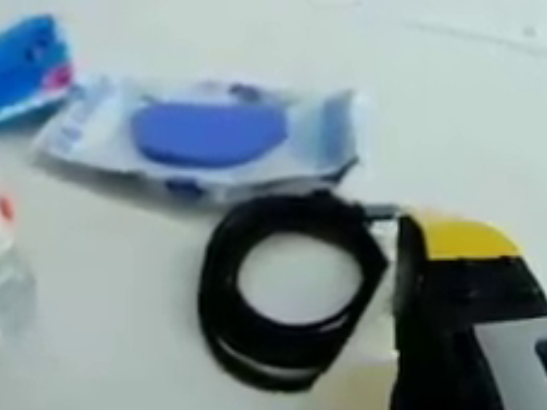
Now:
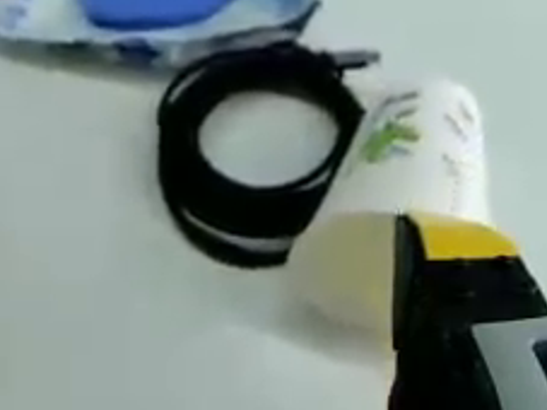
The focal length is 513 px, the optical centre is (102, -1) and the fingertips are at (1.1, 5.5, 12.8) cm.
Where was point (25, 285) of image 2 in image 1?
[69, 395]
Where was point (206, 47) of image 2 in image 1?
[249, 191]
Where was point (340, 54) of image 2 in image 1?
[371, 207]
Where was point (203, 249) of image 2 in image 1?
[236, 376]
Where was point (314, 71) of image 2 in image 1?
[346, 220]
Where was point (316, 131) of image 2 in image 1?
[344, 276]
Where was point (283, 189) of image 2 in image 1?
[311, 327]
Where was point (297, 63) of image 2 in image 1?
[332, 212]
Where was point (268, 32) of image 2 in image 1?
[308, 181]
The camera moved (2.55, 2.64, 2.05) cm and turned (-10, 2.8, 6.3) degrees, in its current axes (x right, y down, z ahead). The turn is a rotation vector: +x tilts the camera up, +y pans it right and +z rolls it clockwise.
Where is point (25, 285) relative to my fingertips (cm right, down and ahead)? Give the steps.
Match in image 1: (69, 395)
Lens distortion: too large to triangulate
Estimated depth ~ 19.0 cm
Right of the camera ~ -3.2 cm
Down from the camera ~ 12.0 cm
Offset = (right, down, depth) - fingertips = (-3.2, 12.0, 19.0) - (1.1, 5.5, 12.8) = (-4.3, 6.5, 6.2) cm
Would closing now pinch that exact spot? no
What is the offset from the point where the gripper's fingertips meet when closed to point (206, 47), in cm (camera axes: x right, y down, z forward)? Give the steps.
Match in image 1: (249, 191)
Lens distortion: too large to triangulate
Estimated depth ~ 27.2 cm
Right of the camera = (x - centre x) * depth / focal length = (206 - 102) * 27.2 / 513 = 5.5 cm
Down from the camera = (y - centre y) * depth / focal length = (47 - (-1)) * 27.2 / 513 = 2.5 cm
Offset = (right, down, depth) - fingertips = (5.5, 2.5, 27.2) - (1.1, 5.5, 12.8) = (4.4, -3.0, 14.4) cm
Would closing now pinch that exact spot? no
